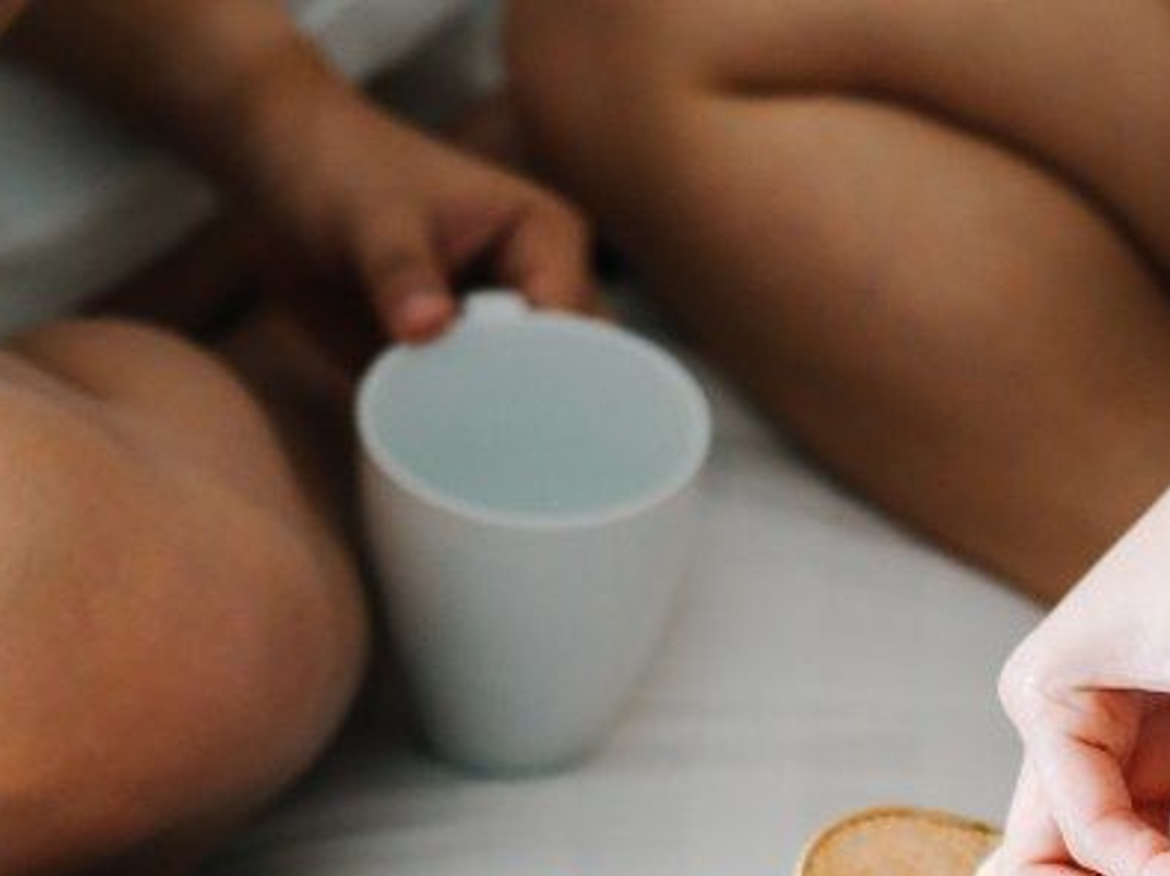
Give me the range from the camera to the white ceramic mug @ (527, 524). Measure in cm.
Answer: 96.9 cm
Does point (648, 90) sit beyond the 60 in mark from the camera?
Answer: nope
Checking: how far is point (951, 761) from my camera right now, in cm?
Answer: 103.0 cm
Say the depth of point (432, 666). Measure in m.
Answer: 1.013 m
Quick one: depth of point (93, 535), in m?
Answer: 0.893 m
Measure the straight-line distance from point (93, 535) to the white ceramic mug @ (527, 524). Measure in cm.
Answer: 12.6 cm
